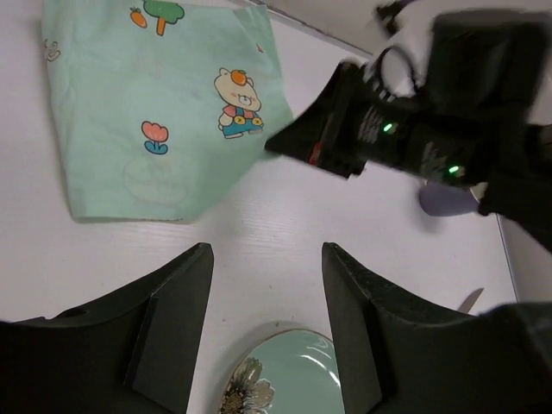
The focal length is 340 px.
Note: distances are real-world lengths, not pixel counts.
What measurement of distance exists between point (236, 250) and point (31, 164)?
23.3 centimetres

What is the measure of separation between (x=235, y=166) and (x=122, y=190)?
14.4 cm

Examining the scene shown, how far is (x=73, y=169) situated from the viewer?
0.35 metres

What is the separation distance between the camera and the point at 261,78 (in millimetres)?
514

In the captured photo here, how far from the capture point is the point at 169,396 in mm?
93

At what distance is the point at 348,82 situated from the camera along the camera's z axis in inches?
10.99

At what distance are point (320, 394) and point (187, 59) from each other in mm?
472

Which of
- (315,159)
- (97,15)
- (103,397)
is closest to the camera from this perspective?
(103,397)

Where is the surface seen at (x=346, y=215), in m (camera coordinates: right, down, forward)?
(0.105, 0.005, 0.521)

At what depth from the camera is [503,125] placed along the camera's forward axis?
211 millimetres

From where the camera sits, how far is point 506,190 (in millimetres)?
210

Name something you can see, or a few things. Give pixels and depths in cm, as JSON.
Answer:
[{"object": "pale green floral plate", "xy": [285, 379], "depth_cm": 39.7}, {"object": "mat", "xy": [147, 113], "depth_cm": 40.8}]

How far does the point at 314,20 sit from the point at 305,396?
612mm

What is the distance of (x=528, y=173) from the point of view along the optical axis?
0.667 feet

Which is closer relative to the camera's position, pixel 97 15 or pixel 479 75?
pixel 479 75

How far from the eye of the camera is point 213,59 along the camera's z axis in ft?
1.57

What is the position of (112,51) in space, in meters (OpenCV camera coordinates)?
(-0.203, -0.197, 0.409)

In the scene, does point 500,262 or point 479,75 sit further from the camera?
point 500,262
